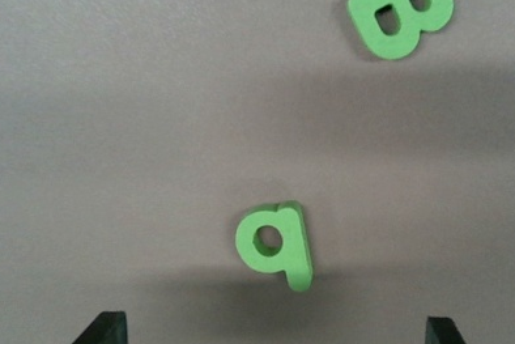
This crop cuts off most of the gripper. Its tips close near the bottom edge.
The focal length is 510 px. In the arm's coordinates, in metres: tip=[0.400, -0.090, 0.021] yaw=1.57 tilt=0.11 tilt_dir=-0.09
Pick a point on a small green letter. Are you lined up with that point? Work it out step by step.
Small green letter: at (275, 245)
Where the gripper would land: (282, 298)
Offset right in the picture ≈ -0.002 m
Offset up in the picture ≈ 0.021 m
Picture right, in the arm's axes = (cos(yaw), sin(yaw)) = (cos(1.57), sin(1.57)) = (0.001, 1.000)
Picture up, in the arm's axes = (-sin(yaw), cos(yaw)) = (-1.000, 0.001)
Move = offset right × picture right + offset up × picture up = -0.002 × (0.001, 1.000) + 0.021 × (-1.000, 0.001) = (-0.021, -0.002) m
Target = tip + move = (0.400, -0.090) + (-0.021, -0.002) = (0.379, -0.092) m
Length of the move = √((-0.021)² + (-0.002)²) = 0.021 m
Lined up (within 0.02 m)? 0.021 ≥ 0.02, so no
